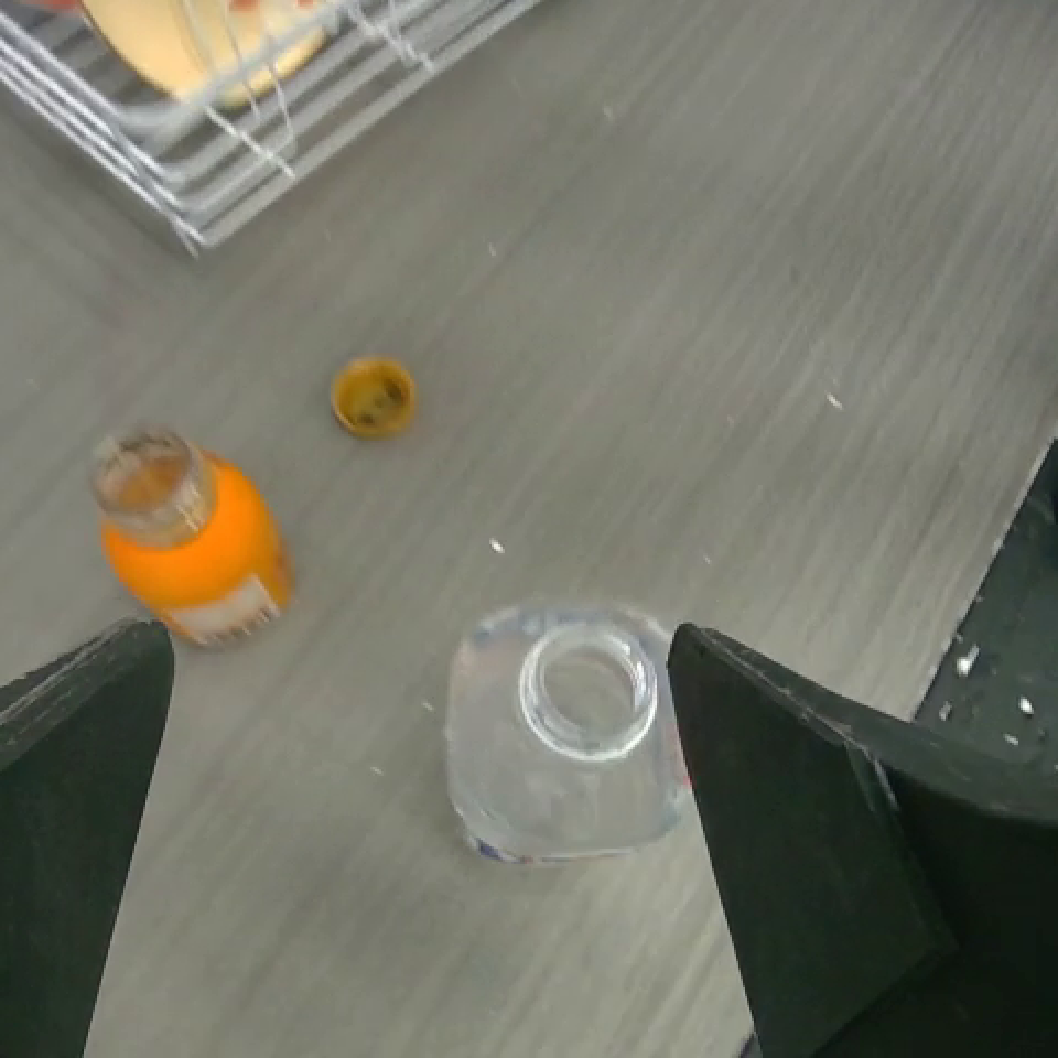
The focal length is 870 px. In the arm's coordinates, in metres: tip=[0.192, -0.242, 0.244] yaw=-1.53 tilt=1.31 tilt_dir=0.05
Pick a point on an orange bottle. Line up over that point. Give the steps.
Orange bottle: at (195, 545)
Where the gripper would land: (442, 810)
Error right in the image ~ -0.086 m
Error up in the image ~ 0.081 m
Image right, in the arm's axes = (cos(yaw), sin(yaw)) = (cos(-1.53), sin(-1.53)) = (0.041, -0.999)
Image up, in the arm's axes = (-sin(yaw), cos(yaw)) = (0.999, 0.041)
Move = error right * image right + error up * image up = -0.086 * (0.041, -0.999) + 0.081 * (0.999, 0.041) = (0.077, 0.089) m
Goal = tip + move = (0.192, -0.242) + (0.077, 0.089) = (0.269, -0.153) m
Length of the move = sqrt(0.077**2 + 0.089**2) = 0.118 m
Lined up before the move (within 0.02 m)? 0.118 >= 0.02, so no
